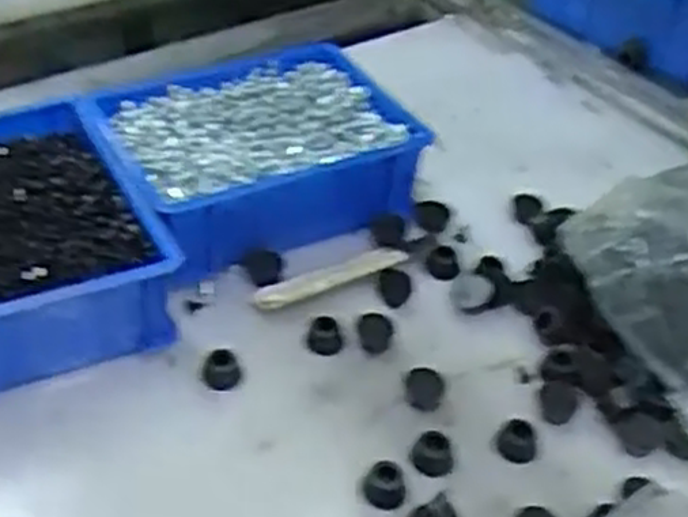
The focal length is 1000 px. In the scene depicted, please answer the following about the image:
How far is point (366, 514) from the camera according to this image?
1.644 feet

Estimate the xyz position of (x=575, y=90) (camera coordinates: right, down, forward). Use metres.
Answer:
(0.192, -0.139, 0.854)

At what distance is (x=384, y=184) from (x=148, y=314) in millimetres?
177

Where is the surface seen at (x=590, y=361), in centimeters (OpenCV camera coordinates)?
(14.3, 6.0, 59.1)

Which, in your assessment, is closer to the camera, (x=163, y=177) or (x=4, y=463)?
(x=4, y=463)

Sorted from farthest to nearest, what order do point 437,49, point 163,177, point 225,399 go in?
point 437,49, point 163,177, point 225,399

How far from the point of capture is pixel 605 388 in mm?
563

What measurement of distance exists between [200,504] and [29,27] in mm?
576

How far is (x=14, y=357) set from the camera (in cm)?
54.3

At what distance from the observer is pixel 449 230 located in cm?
68.0

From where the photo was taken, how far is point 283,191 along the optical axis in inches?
24.06

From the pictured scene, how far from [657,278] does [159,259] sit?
0.897ft

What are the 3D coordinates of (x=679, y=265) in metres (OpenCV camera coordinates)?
(0.181, 0.004, 0.555)

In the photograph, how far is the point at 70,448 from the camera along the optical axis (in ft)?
1.73

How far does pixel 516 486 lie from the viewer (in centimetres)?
52.2

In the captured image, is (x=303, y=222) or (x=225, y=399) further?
(x=303, y=222)

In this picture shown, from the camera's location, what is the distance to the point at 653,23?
0.89 m

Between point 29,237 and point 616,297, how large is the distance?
330 millimetres

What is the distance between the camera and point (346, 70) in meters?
0.73

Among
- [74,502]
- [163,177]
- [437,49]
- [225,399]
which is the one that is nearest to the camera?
[74,502]

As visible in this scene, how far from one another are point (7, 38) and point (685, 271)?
2.091ft

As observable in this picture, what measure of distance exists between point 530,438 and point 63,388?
260 millimetres

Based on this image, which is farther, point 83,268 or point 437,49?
point 437,49
